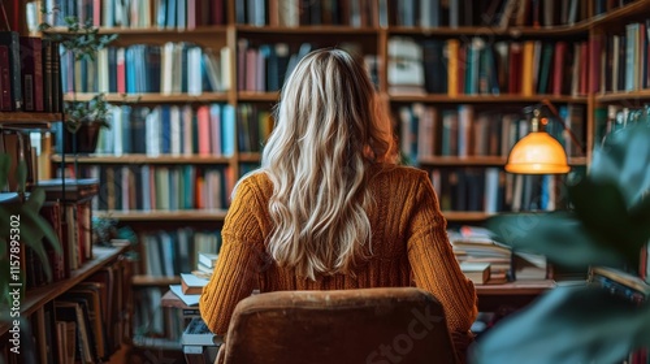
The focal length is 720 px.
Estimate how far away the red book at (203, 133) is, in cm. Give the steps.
Edges: (203, 105), (204, 155)
Actual size ≈ 24.8 cm
Size in pixels = sqrt((204 - 203)^2 + (155 - 105)^2) = 50 px
Depth = focal length * actual size / size in pixels = 720 * 24.8 / 50 = 357.1 cm
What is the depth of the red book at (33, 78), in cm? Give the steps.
Edges: (31, 36), (33, 111)
Actual size ≈ 19.6 cm
Size in pixels = sqrt((33 - 31)^2 + (111 - 36)^2) = 75 px
Depth = focal length * actual size / size in pixels = 720 * 19.6 / 75 = 188.2 cm
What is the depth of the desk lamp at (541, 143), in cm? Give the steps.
Edges: (546, 99), (546, 174)
Actual size ≈ 24.5 cm
Size in pixels = 174 - 99 = 75 px
Depth = focal length * actual size / size in pixels = 720 * 24.5 / 75 = 235.2 cm
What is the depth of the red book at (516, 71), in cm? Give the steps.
Edges: (516, 42), (514, 93)
Actual size ≈ 25.5 cm
Size in pixels = sqrt((516 - 514)^2 + (93 - 42)^2) = 51 px
Depth = focal length * actual size / size in pixels = 720 * 25.5 / 51 = 360.0 cm
